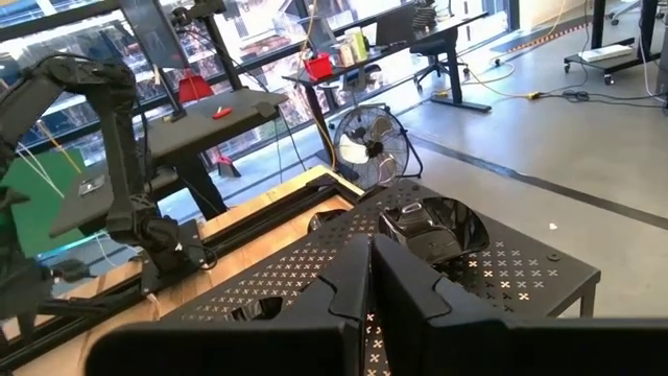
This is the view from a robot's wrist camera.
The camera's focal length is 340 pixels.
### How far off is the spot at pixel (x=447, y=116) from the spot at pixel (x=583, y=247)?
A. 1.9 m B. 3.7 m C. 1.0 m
A

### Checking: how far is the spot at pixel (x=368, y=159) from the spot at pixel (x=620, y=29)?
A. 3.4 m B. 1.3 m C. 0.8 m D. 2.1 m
A

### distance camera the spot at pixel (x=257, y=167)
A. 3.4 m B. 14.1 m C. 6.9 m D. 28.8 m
A

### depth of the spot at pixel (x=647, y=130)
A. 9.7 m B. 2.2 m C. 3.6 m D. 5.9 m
B

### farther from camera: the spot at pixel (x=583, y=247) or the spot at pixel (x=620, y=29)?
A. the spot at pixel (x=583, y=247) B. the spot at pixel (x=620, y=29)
B

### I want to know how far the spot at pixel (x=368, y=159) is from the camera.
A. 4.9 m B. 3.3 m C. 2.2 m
C

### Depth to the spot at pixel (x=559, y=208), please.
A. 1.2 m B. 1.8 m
B

